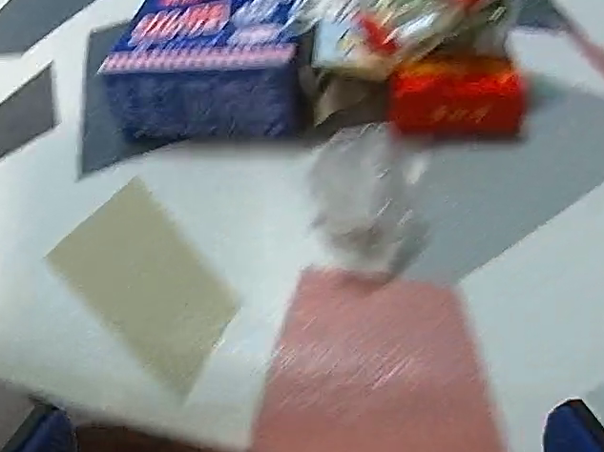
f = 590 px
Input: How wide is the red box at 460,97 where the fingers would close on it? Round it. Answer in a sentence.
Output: I'd put it at 3 centimetres.
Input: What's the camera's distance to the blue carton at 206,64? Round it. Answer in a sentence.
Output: Its depth is about 22 centimetres.
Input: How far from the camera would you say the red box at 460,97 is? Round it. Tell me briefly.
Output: About 23 centimetres.
